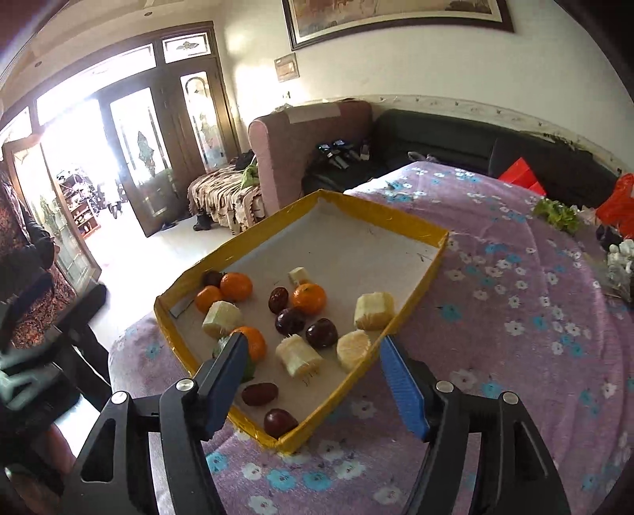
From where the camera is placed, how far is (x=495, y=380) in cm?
16.1

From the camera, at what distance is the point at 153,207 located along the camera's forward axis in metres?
2.380

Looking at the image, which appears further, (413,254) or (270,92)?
(270,92)

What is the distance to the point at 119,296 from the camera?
1.620 meters

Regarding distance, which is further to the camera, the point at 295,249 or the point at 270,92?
the point at 270,92

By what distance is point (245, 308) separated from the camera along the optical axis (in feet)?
0.878

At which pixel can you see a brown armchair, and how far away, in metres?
(308, 146), 1.270 metres

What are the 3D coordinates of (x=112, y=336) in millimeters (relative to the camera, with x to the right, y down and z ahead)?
(-1453, 452, 1270)

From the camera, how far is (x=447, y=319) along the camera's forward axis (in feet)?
0.736

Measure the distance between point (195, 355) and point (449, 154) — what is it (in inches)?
59.13

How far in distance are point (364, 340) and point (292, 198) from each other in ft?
4.290

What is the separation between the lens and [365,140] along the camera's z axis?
1.482 meters

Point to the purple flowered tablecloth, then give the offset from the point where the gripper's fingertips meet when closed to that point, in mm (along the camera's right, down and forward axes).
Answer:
(515, 317), offset (228, 13, 73)

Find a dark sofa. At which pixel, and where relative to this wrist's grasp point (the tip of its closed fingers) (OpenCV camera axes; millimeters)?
[455,138], offset (818, -813, 940)

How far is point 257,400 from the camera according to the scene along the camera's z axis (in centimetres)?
17.8

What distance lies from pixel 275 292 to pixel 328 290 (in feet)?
0.196

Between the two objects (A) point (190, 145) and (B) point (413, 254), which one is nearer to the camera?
(B) point (413, 254)

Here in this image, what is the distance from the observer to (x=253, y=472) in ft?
0.447

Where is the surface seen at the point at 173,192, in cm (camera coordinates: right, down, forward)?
(-169.1, -98.5, 248.6)

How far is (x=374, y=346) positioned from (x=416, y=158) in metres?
1.307

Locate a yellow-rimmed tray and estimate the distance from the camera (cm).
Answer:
(412, 224), 30.9 cm
